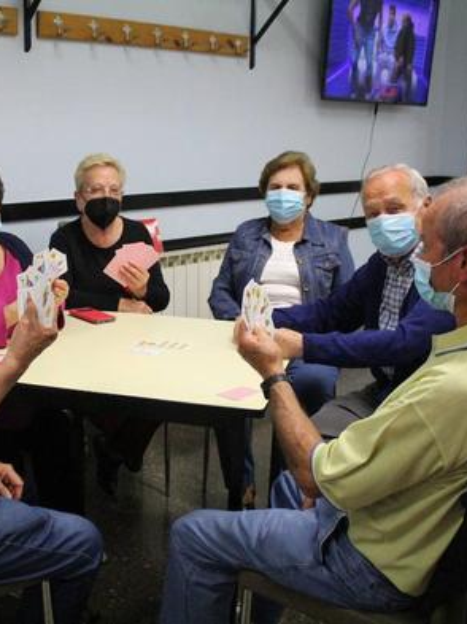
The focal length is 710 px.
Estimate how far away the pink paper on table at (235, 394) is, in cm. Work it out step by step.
Opposite edges: (218, 396), (257, 390)
Real span ≈ 9.4 cm
Span in the image = √((257 − 218)² + (396 − 390)²) = 39 px
Depth = focal length × real span / span in the image = 710 × 9.4 / 39 = 171.1 cm
